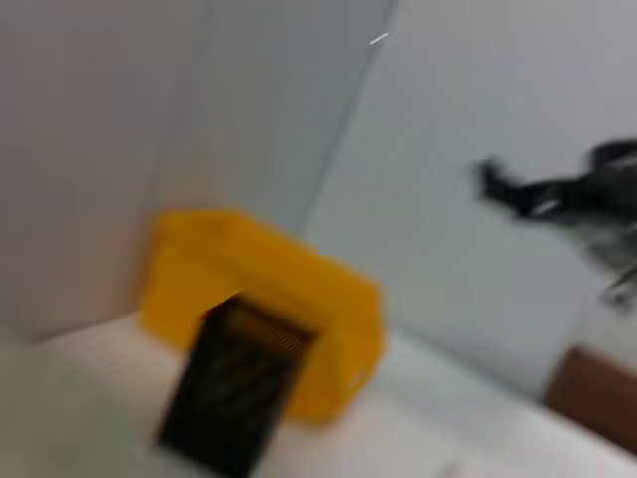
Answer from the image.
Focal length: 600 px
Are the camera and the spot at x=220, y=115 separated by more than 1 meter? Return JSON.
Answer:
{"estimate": false}
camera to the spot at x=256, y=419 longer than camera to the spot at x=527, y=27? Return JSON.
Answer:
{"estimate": false}
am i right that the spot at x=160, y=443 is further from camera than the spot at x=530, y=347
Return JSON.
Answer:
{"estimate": false}
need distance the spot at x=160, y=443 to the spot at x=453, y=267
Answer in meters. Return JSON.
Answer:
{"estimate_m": 0.530}
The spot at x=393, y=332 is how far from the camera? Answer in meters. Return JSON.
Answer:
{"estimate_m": 0.893}
